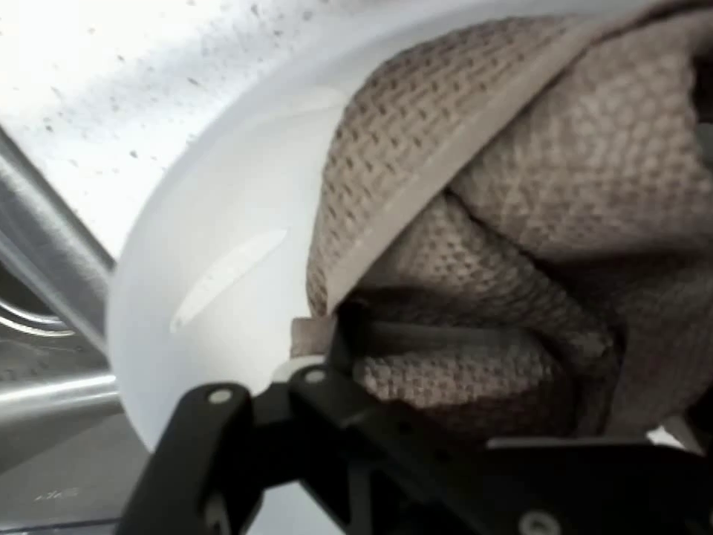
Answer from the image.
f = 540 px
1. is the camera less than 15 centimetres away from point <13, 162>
no
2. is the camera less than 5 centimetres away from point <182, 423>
no
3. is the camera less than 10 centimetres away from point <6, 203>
no
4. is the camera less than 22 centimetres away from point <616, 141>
yes
